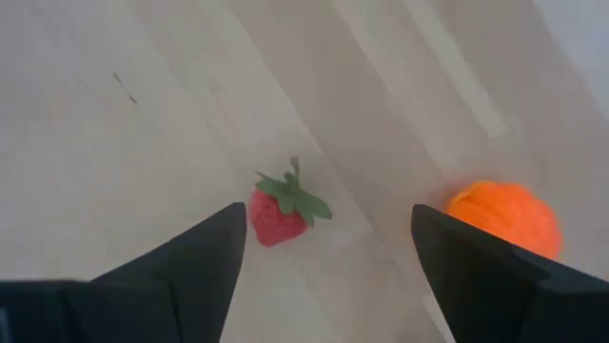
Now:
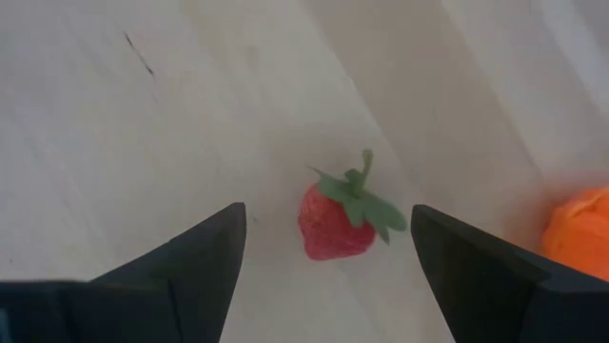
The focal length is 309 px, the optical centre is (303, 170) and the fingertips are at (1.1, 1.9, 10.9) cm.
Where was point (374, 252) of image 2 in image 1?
[306, 235]
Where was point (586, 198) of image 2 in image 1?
[467, 189]
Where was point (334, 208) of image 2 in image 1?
[272, 202]
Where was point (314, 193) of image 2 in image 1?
[259, 192]
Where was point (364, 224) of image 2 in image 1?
[295, 214]
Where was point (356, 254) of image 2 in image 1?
[293, 239]
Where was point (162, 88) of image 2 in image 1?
[143, 114]
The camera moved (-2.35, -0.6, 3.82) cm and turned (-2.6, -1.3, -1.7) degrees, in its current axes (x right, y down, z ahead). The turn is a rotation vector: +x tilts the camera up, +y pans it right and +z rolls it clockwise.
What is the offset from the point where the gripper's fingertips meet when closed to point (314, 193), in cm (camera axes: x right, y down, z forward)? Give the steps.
Match in image 1: (259, 192)
Lens distortion: small
With the camera's turn undone = (259, 192) rotated by (2.6, 1.3, 1.7) degrees = (266, 177)
Parallax in x = 266 - 314 = -48 px
Pixels from centre = 266 - 303 = -37 px
Depth = (focal length · move right - pixels from centre · move ahead) / parallax = (309 · (-2.35) - (-37) · 3.82) / (-48) = (-726.15 - (-141.34)) / (-48) = -584.81 / (-48) = 12.2 cm
Right of the camera = (x - centre x) · depth / focal length = (314 - 303) · 12.2 / 309 = 0.4 cm
Down from the camera = (y - centre y) · depth / focal length = (193 - 170) · 12.2 / 309 = 0.9 cm
Offset = (right, down, depth) - fingertips = (0.4, 0.9, 12.2) - (1.1, 1.9, 10.9) = (-0.7, -1.0, 1.3) cm
Is that point where the fingertips would close? no
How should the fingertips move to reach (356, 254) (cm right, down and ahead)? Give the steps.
Match in image 1: (293, 239)
Lens distortion: small
With the camera's turn undone = (293, 239) rotated by (2.6, 1.3, 1.7) degrees = (298, 224)
Parallax in x = 298 - 356 = -58 px
Pixels from centre = 298 - 303 = -5 px
Depth = (focal length · move right - pixels from centre · move ahead) / parallax = (309 · (-2.35) - (-5) · 3.82) / (-58) = (-726.15 - (-19.1)) / (-58) = -707.05 / (-58) = 12.2 cm
Right of the camera = (x - centre x) · depth / focal length = (356 - 303) · 12.2 / 309 = 2.1 cm
Down from the camera = (y - centre y) · depth / focal length = (254 - 170) · 12.2 / 309 = 3.3 cm
Offset = (right, down, depth) - fingertips = (2.1, 3.3, 12.2) - (1.1, 1.9, 10.9) = (1.0, 1.4, 1.3) cm
Is that point where the fingertips would close? no
